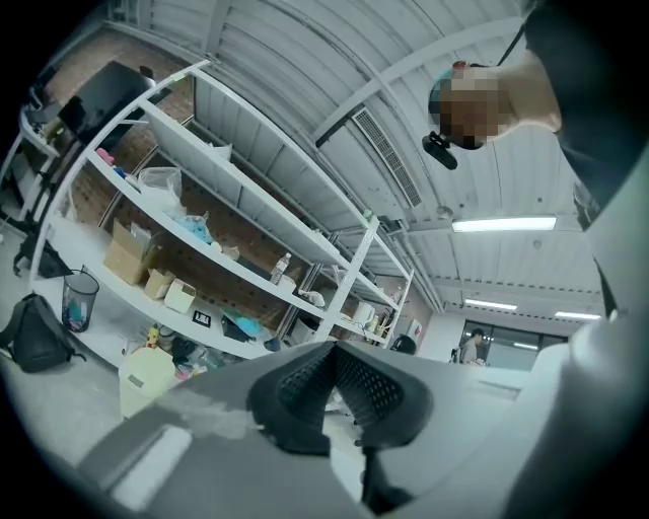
the shelves seen at [229, 265] depth from viewpoint (m): 0.69
